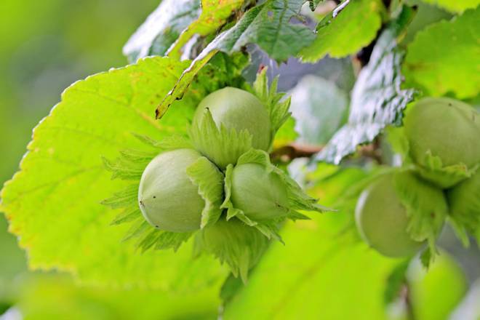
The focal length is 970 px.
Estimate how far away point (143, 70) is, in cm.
21.6
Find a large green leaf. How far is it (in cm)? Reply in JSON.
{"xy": [373, 97], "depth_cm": 24.2}
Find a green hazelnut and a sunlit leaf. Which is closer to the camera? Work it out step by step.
Green hazelnut: at (171, 193), depth ≈ 19.7 cm
Sunlit leaf: at (446, 58), depth ≈ 25.5 cm
Comparison: 19.7 < 25.5
Closer: green hazelnut
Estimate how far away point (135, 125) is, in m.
0.231
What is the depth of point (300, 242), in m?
0.288
